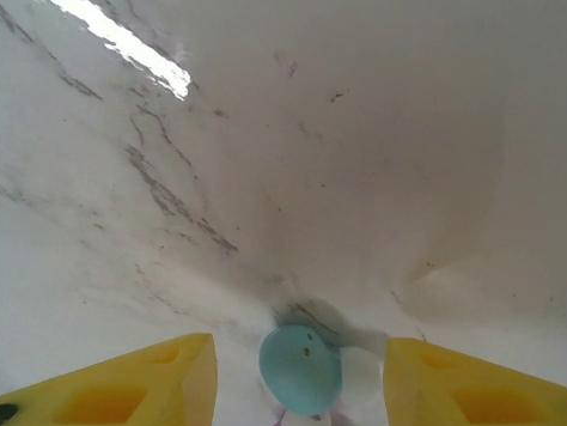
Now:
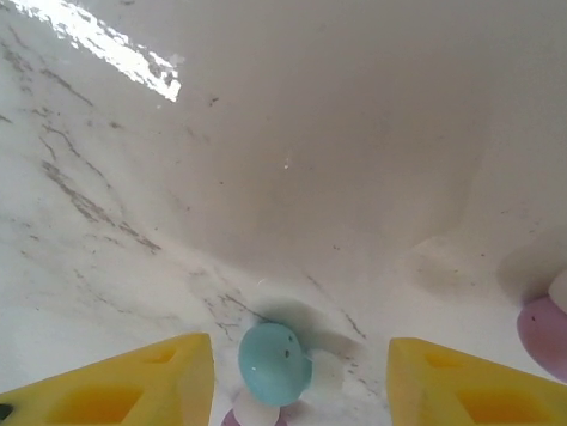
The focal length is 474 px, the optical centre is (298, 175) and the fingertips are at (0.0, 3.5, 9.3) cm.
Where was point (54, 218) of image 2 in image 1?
[126, 207]
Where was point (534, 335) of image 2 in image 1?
out of view
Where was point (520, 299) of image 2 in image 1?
out of view
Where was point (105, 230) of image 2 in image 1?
[180, 225]
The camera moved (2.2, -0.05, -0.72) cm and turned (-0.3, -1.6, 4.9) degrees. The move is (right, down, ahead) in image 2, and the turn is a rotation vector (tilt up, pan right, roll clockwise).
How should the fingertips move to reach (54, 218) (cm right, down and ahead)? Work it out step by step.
Same point in image 1: (126, 207)
Lens distortion: small
Corrected for the turn = (126, 207) rotated by (0.3, 1.6, -4.9) degrees = (144, 218)
Disparity in x = 144 - 54 = 90 px
Pixels from centre = 144 - 298 = -154 px
Depth = (focal length * move right - pixels from centre * move ahead) / disparity = (474 * 2.2 - (-154) * (-0.72)) / 90 = (1042.8 - 110.88) / 90 = 931.92 / 90 = 10.4 cm
Right of the camera = (x - centre x) * depth / focal length = (54 - 298) * 10.4 / 474 = -5.4 cm
Down from the camera = (y - centre y) * depth / focal length = (218 - 175) * 10.4 / 474 = 0.9 cm
Offset = (right, down, depth) - fingertips = (-5.4, 0.9, 10.4) - (0.0, 3.5, 9.3) = (-5.4, -2.6, 1.1) cm
Between the fingers? no
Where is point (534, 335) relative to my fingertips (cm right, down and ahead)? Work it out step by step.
Same point in image 1: out of view, so can't triangulate
Depth ≈ 9.6 cm
Right of the camera = (x - centre x) * depth / focal length = (534 - 298) * 9.6 / 474 = 4.8 cm
Down from the camera = (y - centre y) * depth / focal length = (335 - 175) * 9.6 / 474 = 3.2 cm
Offset = (right, down, depth) - fingertips = (4.8, 3.2, 9.6) - (0.0, 3.5, 9.3) = (4.8, -0.3, 0.3) cm
Between the fingers? maybe
